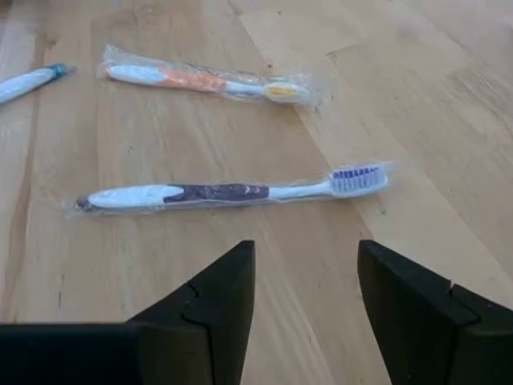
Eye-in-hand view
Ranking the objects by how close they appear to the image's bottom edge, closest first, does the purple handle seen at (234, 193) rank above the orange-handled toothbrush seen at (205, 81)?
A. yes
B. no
A.
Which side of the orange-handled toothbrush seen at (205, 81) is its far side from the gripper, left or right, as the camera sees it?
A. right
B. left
B.
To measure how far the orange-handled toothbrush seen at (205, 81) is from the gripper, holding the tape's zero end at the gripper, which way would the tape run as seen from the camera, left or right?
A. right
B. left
B.
